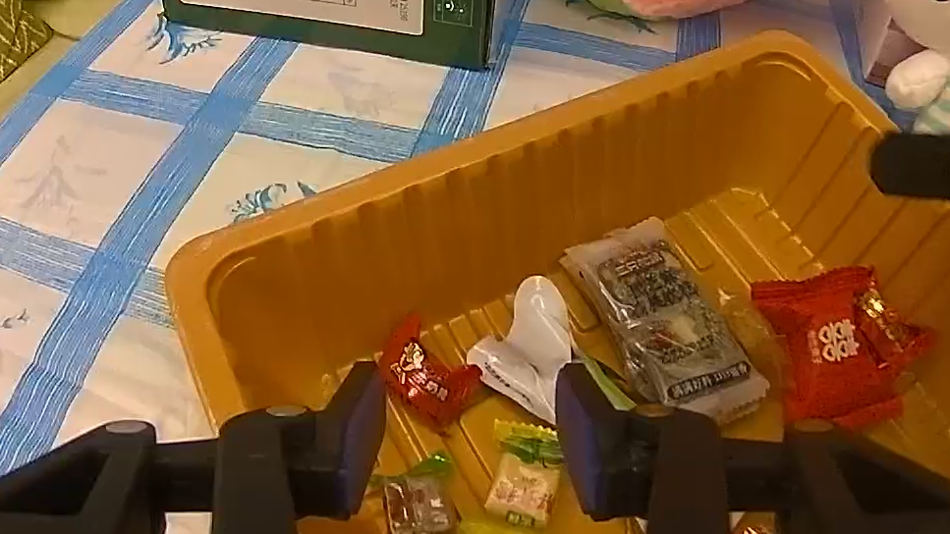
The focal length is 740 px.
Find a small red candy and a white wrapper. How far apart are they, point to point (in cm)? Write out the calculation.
Small red candy: pixel (423, 381), depth ≈ 24.9 cm
White wrapper: pixel (531, 342), depth ≈ 24.4 cm
Difference in the image plane ≈ 4.0 cm
Depth difference = 24.9 − 24.4 = 0.5 cm
Distance = √(difference in the image plane² + depth difference²) = √(4.0² + 0.5²) = 4.0 cm
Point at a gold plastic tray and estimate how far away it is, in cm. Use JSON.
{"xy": [315, 258], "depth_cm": 23.4}
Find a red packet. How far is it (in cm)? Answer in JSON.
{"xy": [826, 347], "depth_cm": 24.1}
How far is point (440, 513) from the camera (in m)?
0.21
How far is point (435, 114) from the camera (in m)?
0.37
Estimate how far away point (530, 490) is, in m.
0.22
